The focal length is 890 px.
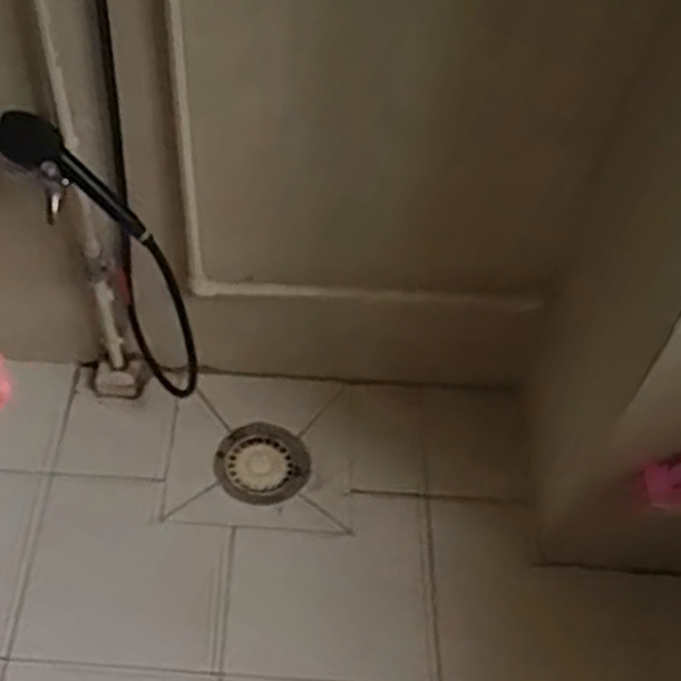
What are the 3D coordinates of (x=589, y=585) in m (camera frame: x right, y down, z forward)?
(0.363, 0.363, 1.367)

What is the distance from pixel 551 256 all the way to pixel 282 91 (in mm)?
444

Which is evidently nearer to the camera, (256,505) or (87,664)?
(87,664)

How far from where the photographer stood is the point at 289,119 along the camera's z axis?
1.13 metres

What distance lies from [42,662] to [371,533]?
0.52 meters

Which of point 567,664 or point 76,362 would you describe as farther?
point 76,362

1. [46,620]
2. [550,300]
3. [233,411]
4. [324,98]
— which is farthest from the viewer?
[233,411]

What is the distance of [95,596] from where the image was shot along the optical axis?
4.101ft

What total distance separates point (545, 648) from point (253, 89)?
0.86 meters

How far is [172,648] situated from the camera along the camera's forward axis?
1.22m

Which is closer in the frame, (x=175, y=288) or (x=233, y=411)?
(x=175, y=288)

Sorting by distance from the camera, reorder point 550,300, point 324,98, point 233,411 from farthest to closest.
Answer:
1. point 233,411
2. point 550,300
3. point 324,98

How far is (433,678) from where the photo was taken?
1.24m

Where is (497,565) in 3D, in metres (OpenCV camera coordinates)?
(0.233, 0.340, 1.378)

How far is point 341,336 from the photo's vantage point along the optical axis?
1406 millimetres

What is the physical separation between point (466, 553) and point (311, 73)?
75.3 cm

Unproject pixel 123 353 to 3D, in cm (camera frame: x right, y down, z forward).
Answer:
(-36.9, 2.3, 147.1)

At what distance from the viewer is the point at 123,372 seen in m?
1.48

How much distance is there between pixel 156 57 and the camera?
1.07m

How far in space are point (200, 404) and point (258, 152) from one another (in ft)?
1.64

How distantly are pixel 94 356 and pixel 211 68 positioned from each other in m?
0.64

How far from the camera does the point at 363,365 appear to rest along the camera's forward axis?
57.38 inches

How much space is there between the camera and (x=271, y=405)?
151.4cm
